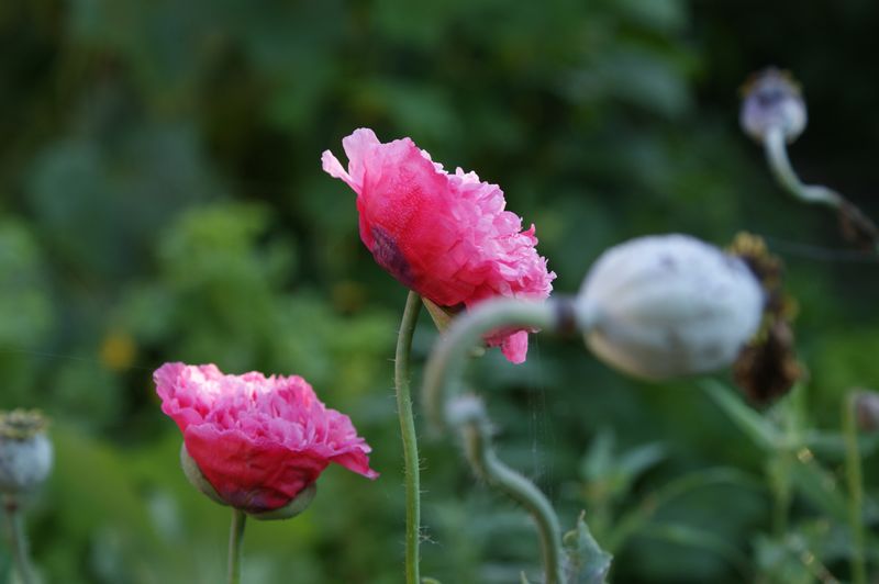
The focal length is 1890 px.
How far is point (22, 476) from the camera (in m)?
0.601
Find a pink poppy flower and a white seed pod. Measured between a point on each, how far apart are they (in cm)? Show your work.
Pink poppy flower: at (442, 229), depth: about 54.3 cm
White seed pod: at (669, 307), depth: about 42.1 cm
Gap in the image plane: about 5.5 cm
Depth gap = 54.3 - 42.1 = 12.2 cm
Distance = sqrt(gap in the image plane^2 + depth gap^2) = sqrt(5.5^2 + 12.2^2) = 13.4 cm
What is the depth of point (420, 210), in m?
0.544
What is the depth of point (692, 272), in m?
0.424
